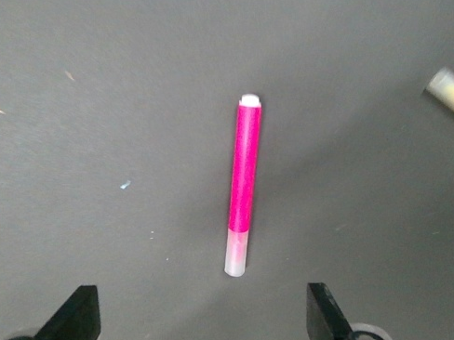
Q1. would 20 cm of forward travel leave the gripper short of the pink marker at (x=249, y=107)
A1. no

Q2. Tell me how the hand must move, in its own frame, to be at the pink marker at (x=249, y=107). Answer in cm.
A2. 2.6 cm right, then 10.0 cm up, then 9.7 cm forward

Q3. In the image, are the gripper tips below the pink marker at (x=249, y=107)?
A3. yes

